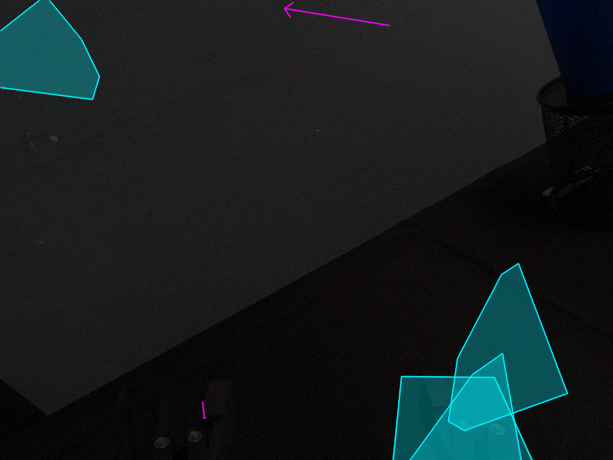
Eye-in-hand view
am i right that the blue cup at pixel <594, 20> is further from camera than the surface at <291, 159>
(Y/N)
N
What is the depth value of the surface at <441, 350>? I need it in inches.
12.4 inches
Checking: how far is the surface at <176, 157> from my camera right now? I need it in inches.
25.6 inches
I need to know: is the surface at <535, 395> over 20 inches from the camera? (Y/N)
N
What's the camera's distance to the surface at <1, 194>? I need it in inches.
23.8 inches
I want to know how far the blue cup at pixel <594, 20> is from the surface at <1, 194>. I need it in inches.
25.8 inches
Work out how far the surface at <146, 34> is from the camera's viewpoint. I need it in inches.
23.0 inches
